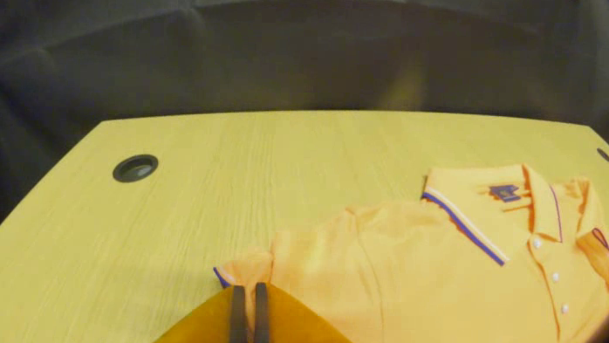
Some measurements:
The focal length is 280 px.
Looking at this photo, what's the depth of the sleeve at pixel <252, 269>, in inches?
6.3 in from the camera.
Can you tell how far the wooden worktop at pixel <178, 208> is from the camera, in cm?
22.3 cm, roughly.
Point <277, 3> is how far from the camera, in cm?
Approximately 31.7 cm.
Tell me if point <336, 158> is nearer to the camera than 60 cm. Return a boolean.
true
